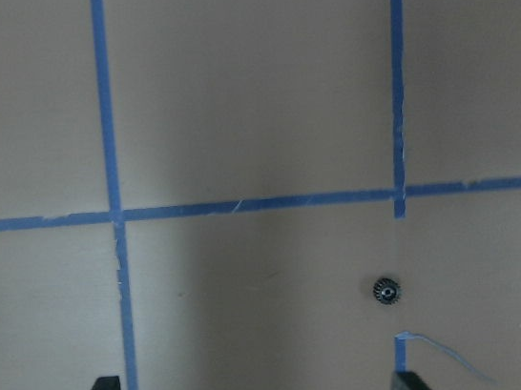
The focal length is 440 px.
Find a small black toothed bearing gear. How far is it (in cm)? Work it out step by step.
Location: (385, 290)
Opposite edges: (374, 285), (398, 297)
Span in pixels = √((398 − 374)² + (297 − 285)²) = 27 px
Real span ≈ 2.3 cm
Distance = focal length × real span ÷ span in pixels = 440 × 2.3 ÷ 27 = 37.5 cm
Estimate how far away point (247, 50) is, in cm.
36.5
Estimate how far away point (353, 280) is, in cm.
38.8
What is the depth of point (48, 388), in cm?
39.8
